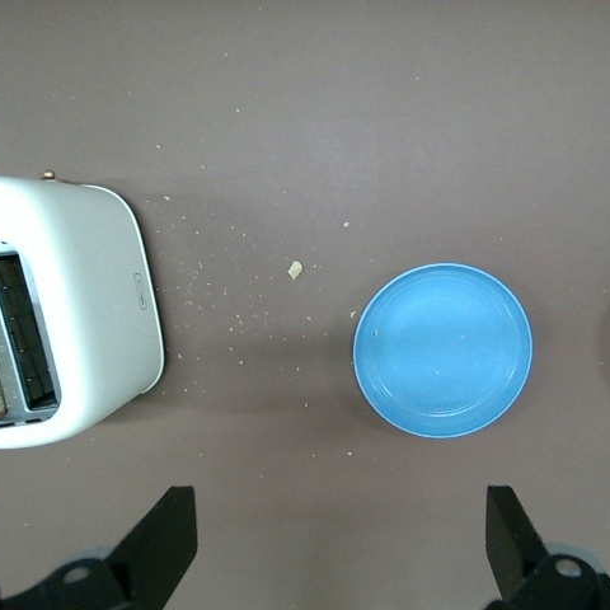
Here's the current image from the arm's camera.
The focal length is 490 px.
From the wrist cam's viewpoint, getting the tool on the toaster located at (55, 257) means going up.
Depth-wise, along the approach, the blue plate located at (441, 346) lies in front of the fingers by 39.9cm.
